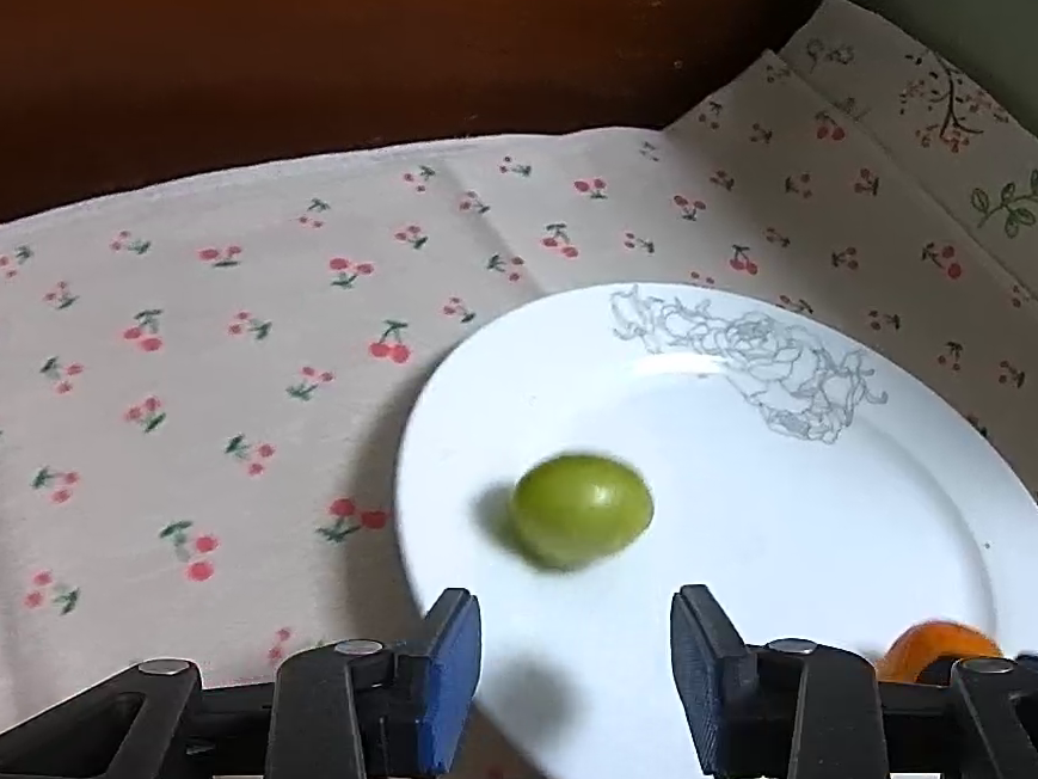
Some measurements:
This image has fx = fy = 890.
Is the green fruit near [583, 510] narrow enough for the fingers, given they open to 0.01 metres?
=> No.
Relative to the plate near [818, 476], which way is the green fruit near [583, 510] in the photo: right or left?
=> Left.
